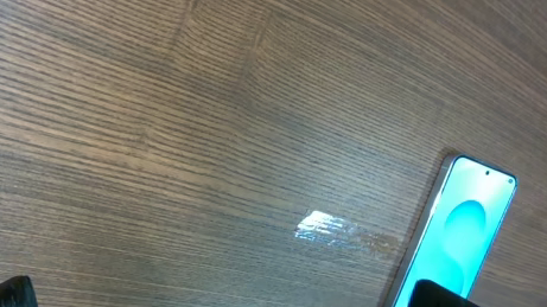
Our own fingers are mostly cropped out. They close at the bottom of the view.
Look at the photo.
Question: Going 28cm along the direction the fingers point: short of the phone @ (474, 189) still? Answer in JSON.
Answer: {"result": false}

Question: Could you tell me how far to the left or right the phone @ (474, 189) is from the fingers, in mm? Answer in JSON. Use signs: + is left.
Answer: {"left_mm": -165}

